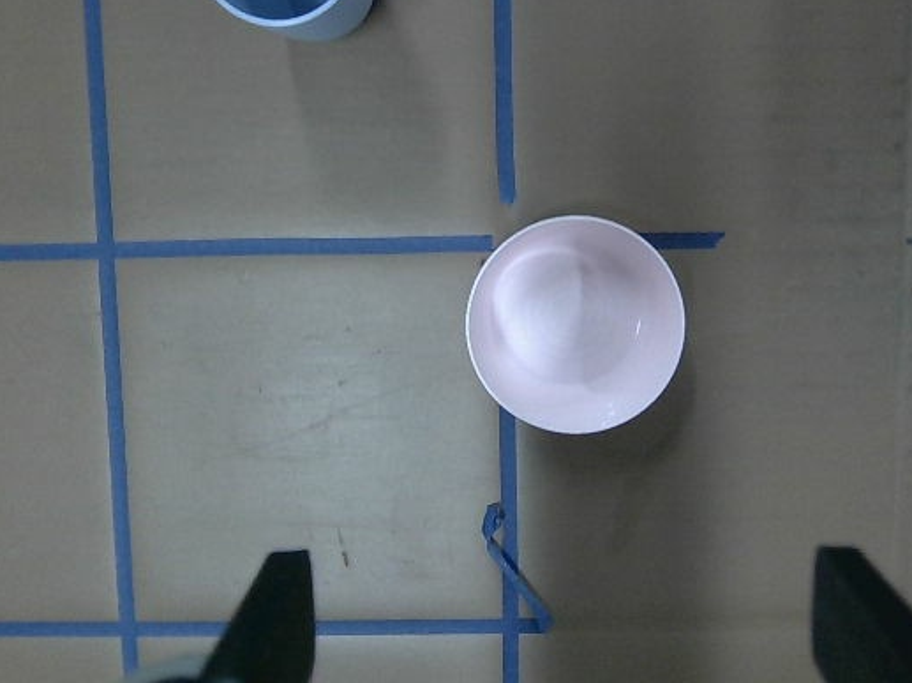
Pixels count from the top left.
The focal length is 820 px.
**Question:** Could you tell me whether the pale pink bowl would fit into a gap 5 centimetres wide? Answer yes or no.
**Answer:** no

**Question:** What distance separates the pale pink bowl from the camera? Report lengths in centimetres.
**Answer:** That's 48.4 centimetres.

